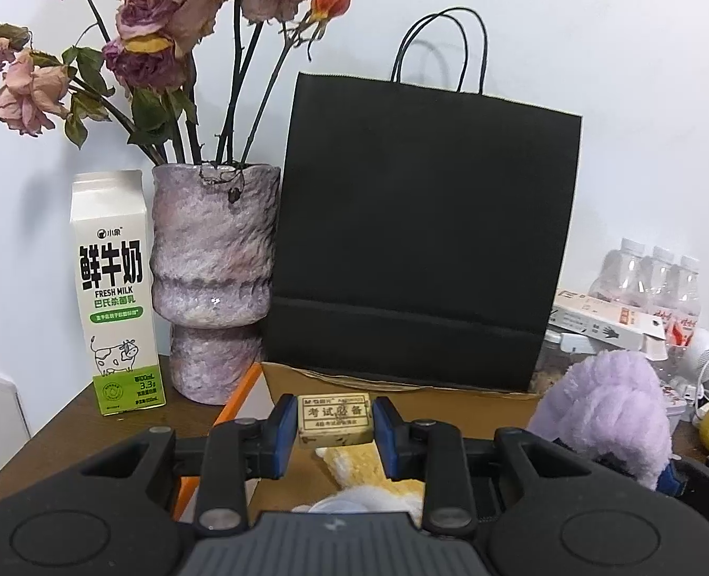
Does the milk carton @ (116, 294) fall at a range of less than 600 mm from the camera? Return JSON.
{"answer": true}
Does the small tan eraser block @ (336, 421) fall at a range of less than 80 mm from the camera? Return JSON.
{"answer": false}
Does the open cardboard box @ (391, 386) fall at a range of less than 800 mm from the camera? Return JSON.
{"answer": true}
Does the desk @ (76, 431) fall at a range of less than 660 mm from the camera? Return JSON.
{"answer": true}
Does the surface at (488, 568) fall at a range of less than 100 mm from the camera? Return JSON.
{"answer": true}
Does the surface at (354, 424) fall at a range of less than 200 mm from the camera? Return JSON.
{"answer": true}
